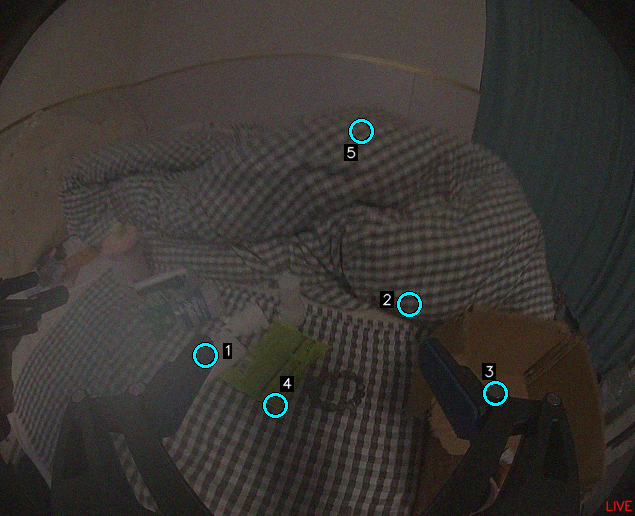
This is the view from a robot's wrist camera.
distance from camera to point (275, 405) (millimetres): 281
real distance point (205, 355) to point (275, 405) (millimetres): 233
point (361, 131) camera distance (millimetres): 321
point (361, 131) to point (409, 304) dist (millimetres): 281
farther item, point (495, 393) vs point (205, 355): point (205, 355)
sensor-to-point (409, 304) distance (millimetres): 375
